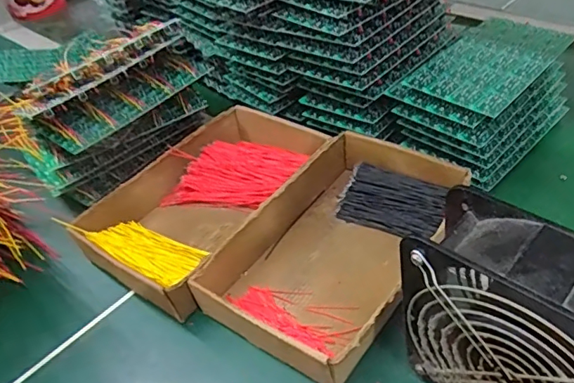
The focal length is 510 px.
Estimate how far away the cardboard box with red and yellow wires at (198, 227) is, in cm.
51.0
